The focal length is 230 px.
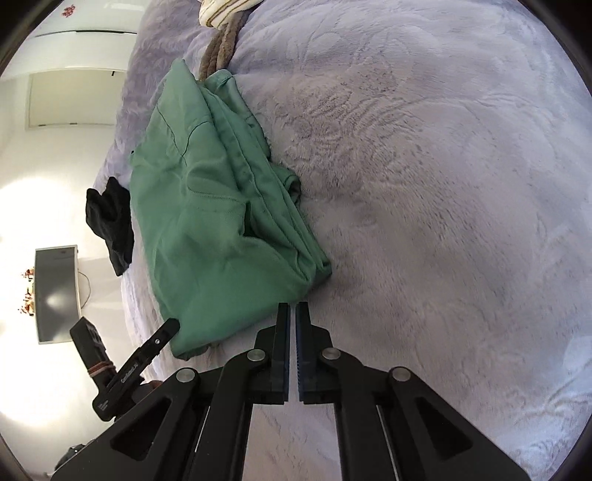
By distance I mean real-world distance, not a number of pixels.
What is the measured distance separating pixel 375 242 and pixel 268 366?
0.075 meters

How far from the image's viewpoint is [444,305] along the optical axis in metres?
0.080

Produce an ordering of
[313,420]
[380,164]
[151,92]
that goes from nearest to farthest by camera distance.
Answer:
[380,164] → [313,420] → [151,92]

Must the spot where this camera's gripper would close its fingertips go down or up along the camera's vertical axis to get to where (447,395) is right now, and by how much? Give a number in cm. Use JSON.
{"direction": "down", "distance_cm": 3.3}

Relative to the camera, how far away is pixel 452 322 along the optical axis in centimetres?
7.7

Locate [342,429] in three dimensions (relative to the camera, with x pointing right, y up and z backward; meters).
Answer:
(0.014, -0.047, -0.046)

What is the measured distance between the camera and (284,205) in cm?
13.8

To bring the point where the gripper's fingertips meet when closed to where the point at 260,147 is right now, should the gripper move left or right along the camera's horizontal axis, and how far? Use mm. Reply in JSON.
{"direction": "left", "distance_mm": 24}

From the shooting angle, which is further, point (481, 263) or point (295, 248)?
point (295, 248)

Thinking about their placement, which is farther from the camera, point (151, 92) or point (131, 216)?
point (131, 216)

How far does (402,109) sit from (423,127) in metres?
0.016

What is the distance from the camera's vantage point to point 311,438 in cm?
12.7

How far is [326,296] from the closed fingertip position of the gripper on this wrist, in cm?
2.2

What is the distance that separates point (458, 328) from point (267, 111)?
0.194 metres

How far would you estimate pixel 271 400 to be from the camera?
6.4 cm

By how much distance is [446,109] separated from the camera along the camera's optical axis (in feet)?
0.239

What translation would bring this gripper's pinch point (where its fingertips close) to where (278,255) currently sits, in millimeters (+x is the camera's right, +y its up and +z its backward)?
(-8, 34, -1)

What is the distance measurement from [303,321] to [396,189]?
0.075m

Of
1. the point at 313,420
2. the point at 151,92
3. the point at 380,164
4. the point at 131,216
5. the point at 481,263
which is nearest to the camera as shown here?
the point at 481,263

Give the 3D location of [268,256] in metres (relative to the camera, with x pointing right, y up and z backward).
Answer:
(-0.013, -0.003, -0.131)

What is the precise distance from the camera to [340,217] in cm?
12.1

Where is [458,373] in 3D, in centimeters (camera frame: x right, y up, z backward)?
(7.6, -5.6, -7.2)

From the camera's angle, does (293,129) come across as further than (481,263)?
Yes

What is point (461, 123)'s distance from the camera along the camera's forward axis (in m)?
0.069

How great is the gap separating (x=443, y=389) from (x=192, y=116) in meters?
0.251

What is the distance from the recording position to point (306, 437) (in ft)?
0.428

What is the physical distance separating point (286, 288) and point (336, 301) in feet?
0.099
